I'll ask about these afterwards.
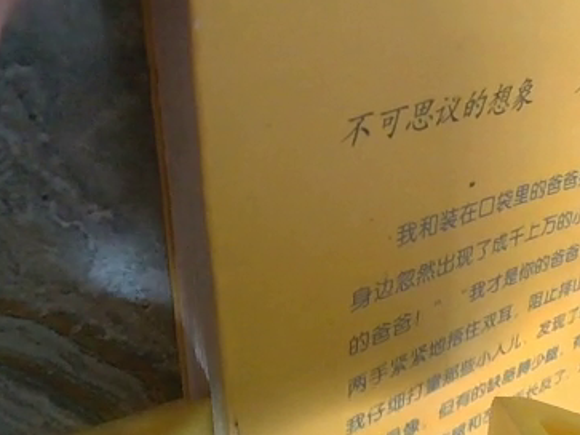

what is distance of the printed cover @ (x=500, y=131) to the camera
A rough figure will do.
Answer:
Approximately 86 mm.
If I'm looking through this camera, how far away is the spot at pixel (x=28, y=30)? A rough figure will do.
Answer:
Approximately 68 mm.
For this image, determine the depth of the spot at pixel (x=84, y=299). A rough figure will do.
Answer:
Approximately 84 mm.
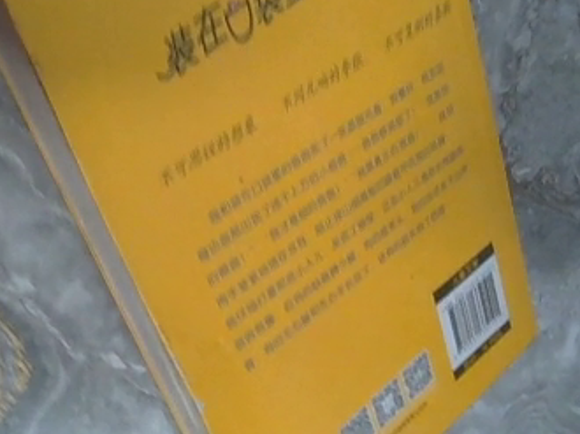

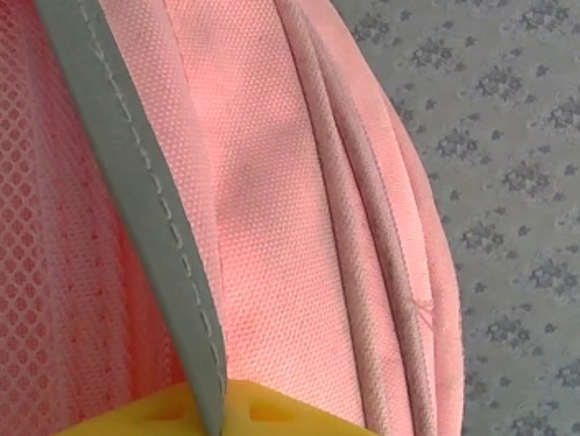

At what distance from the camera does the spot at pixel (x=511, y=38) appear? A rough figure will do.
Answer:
Approximately 759 mm.
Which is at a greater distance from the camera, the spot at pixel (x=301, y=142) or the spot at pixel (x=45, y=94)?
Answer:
The spot at pixel (x=301, y=142).
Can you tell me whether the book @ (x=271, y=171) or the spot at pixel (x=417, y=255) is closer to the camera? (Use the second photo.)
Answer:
The book @ (x=271, y=171).
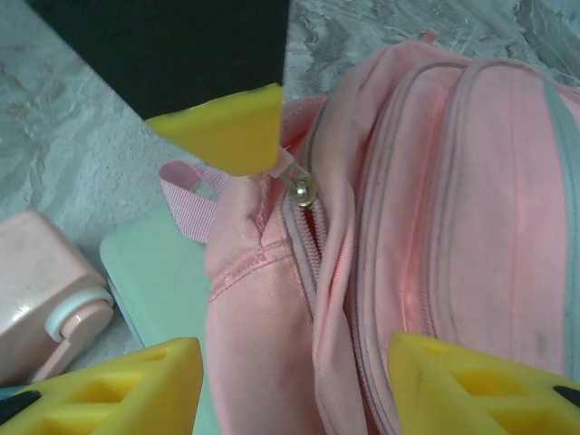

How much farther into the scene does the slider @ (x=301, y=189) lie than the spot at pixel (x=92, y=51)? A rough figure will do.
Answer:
Approximately 82 mm.
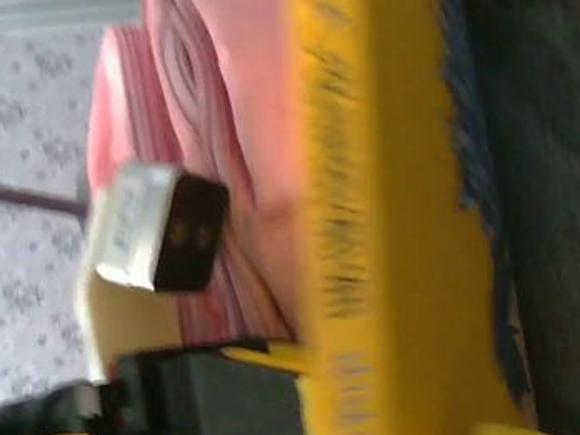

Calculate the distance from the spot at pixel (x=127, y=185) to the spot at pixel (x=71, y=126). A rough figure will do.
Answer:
Approximately 666 mm.
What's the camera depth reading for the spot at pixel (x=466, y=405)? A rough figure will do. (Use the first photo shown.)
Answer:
Approximately 107 mm.
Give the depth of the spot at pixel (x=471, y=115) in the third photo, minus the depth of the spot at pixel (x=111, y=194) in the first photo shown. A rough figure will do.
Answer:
712 mm.
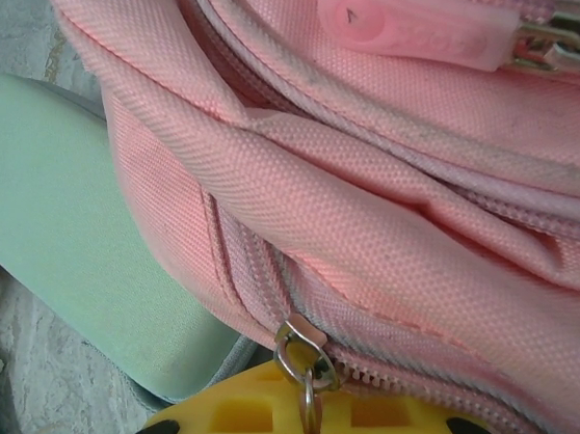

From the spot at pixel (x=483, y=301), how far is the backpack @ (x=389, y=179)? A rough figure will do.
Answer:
Approximately 23 mm.
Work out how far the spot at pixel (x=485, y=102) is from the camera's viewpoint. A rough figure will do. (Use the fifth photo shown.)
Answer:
Approximately 164 mm.
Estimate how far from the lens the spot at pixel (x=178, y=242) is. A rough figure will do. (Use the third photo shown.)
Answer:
Approximately 78 mm.
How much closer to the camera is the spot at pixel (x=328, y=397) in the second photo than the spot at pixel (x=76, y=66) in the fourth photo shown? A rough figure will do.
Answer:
138 mm.
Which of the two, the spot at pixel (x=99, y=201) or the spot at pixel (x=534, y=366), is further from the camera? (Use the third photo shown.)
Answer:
The spot at pixel (x=534, y=366).
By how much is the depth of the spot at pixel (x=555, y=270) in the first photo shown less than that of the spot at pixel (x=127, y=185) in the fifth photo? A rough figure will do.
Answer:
88 mm.
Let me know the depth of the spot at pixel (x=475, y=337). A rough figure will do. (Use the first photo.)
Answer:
Approximately 101 mm.
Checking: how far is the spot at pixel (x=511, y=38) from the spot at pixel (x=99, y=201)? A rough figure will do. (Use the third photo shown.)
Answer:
Approximately 747 mm.
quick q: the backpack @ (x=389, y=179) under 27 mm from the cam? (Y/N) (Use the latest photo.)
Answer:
N.
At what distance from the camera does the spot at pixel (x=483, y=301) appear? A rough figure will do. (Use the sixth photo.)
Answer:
Approximately 57 mm.
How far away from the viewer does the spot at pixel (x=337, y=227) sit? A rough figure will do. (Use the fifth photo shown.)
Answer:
Approximately 83 mm.
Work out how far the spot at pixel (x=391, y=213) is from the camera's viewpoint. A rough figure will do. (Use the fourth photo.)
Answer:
Approximately 154 mm.
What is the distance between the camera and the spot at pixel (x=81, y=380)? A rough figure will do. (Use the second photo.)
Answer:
Approximately 176 mm.
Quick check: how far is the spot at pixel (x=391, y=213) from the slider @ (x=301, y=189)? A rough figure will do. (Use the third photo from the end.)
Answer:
Approximately 46 mm.
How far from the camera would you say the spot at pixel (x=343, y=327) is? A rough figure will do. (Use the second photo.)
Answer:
Approximately 203 mm.
